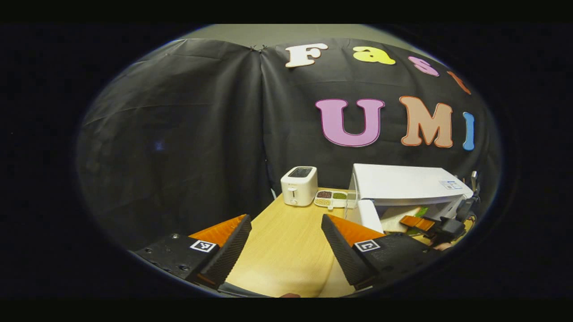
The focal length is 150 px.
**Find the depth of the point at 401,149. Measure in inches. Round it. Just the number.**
20

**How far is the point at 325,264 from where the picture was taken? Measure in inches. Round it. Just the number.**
12

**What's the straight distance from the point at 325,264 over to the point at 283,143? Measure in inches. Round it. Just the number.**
25

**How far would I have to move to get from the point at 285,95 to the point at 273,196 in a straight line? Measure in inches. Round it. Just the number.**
28

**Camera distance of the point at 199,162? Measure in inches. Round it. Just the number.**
21

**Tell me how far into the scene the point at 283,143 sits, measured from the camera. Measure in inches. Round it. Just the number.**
29

